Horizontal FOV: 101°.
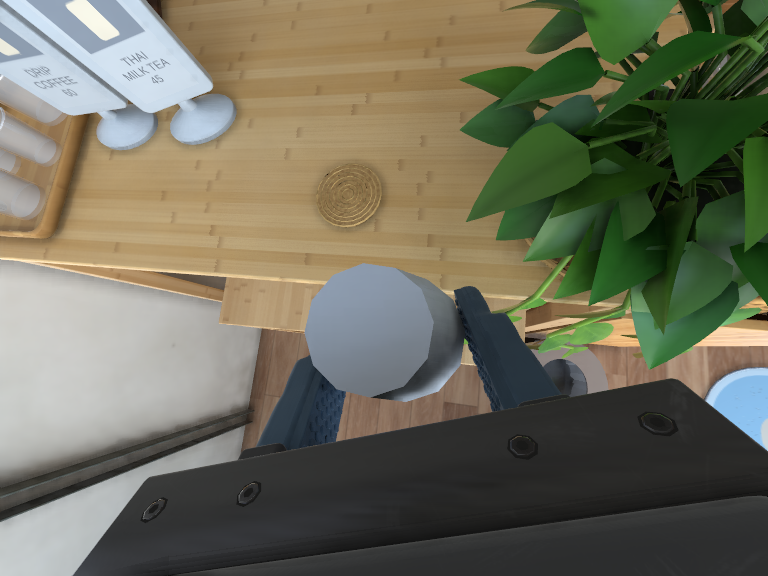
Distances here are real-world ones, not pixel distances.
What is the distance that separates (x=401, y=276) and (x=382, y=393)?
0.096ft

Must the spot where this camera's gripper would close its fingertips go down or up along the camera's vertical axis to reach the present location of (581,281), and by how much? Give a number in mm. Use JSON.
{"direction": "up", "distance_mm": 20}

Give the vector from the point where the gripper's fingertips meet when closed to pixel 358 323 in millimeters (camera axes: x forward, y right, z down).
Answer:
(-70, -15, -7)

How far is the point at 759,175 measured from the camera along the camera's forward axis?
0.519 feet

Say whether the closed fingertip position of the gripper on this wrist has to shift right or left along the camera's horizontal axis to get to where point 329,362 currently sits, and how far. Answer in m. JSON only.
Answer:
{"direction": "left", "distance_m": 0.022}

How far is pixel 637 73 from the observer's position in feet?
0.530

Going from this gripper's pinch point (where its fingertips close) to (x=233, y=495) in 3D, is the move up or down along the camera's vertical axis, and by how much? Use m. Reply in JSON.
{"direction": "down", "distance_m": 0.023}

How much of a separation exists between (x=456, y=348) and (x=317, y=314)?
0.182 feet

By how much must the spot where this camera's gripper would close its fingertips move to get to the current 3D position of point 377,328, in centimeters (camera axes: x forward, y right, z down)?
(-7.1, -1.0, -0.6)

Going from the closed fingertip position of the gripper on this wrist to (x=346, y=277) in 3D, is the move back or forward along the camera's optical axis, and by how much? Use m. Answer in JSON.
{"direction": "back", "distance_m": 0.067}

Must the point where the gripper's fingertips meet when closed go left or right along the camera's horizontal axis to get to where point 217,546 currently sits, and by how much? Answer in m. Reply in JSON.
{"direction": "left", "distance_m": 0.036}

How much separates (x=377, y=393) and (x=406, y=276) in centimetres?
3.0

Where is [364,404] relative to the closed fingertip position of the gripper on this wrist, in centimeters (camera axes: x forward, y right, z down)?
(119.4, -9.1, 47.8)

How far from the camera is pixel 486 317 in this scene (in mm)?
114

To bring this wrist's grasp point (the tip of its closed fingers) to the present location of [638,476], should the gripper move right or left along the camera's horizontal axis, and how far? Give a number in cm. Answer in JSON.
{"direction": "right", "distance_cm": 2.7}

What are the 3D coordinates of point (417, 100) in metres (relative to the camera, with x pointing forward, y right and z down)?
(0.433, 0.046, -0.255)

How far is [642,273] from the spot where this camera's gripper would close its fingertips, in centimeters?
14.7

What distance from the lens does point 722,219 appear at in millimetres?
177

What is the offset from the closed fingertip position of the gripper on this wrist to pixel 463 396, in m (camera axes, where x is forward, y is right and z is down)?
(1.130, 0.312, 0.422)

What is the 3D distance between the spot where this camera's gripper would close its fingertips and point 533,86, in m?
0.173
